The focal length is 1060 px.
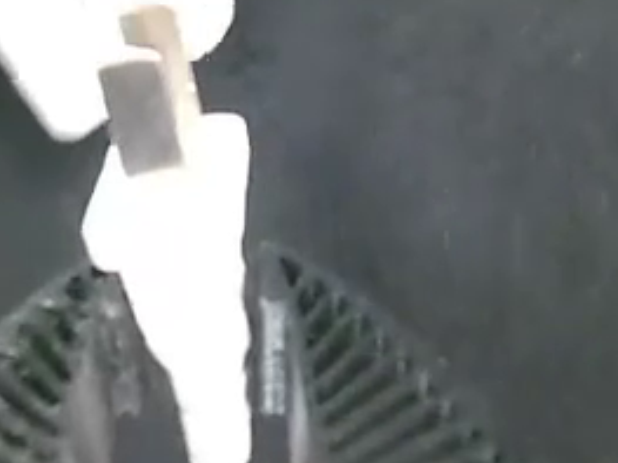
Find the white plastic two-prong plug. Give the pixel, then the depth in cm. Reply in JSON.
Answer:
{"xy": [168, 240], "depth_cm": 12.6}

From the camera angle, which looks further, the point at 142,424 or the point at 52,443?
the point at 142,424

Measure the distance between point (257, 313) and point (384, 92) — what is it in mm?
57

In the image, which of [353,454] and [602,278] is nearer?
[353,454]

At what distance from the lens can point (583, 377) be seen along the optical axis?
19.5cm

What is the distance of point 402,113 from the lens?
17.6cm

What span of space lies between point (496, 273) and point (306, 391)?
0.085m

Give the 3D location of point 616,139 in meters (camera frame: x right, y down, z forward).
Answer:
(0.053, -0.016, 0.186)

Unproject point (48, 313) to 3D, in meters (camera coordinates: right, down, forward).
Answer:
(-0.028, 0.009, 0.116)

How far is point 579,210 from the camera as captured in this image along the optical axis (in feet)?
0.615

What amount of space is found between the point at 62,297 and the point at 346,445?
0.038m

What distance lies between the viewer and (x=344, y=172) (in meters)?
0.176

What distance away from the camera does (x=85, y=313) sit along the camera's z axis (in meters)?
0.116

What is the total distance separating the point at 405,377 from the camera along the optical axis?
0.359ft

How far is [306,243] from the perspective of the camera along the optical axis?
0.582 ft

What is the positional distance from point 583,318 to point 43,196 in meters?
0.096

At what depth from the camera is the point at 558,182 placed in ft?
0.608
